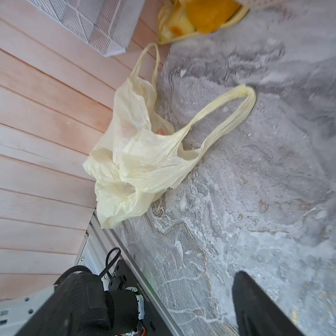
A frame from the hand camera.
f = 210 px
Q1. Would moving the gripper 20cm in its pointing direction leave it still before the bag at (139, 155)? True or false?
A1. True

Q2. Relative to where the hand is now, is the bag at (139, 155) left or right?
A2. I'd say left.

